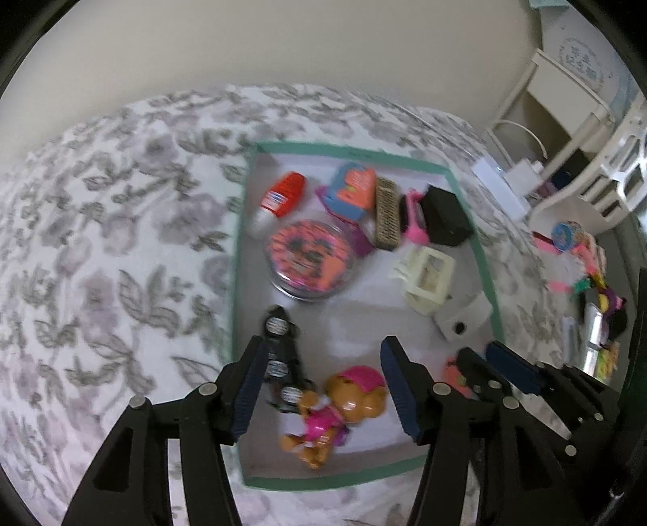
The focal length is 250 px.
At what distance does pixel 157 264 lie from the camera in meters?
0.18

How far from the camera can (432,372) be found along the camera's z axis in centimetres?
18.7

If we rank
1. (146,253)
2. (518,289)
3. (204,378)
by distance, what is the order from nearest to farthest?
1. (204,378)
2. (146,253)
3. (518,289)

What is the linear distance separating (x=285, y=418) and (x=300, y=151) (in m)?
0.24

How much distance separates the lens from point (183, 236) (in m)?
0.20

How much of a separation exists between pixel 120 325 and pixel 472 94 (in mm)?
683

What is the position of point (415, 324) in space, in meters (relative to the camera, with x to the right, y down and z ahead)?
(0.079, 0.040, 0.201)

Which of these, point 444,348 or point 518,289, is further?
point 518,289

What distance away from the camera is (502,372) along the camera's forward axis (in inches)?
5.04

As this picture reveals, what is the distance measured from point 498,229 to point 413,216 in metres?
0.17

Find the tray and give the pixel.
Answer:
[242,261]

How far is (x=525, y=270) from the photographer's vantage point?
26.0 centimetres

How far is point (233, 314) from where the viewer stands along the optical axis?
0.16 metres

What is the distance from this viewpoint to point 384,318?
7.82 inches

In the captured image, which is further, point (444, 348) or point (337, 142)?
point (337, 142)

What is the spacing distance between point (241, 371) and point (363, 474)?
12.8 cm

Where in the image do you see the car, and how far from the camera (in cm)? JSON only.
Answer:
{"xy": [279, 348], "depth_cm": 14.8}

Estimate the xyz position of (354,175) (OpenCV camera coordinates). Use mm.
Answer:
(30, -96, 217)

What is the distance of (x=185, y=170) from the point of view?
22.6cm
